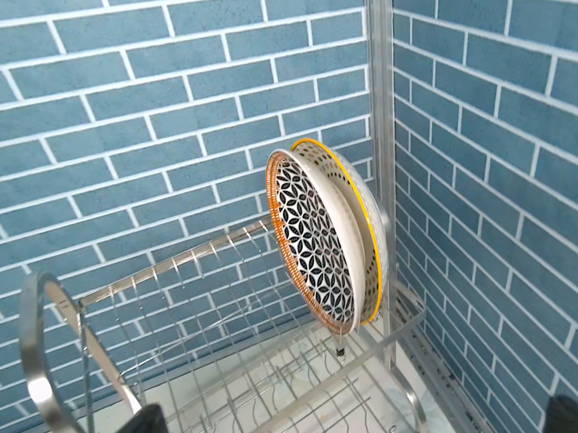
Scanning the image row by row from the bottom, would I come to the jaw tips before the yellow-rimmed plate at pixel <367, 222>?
Yes
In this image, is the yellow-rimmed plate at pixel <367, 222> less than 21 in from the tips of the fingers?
Yes
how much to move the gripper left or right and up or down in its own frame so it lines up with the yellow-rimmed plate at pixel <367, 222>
0.7 in right, 3.5 in down
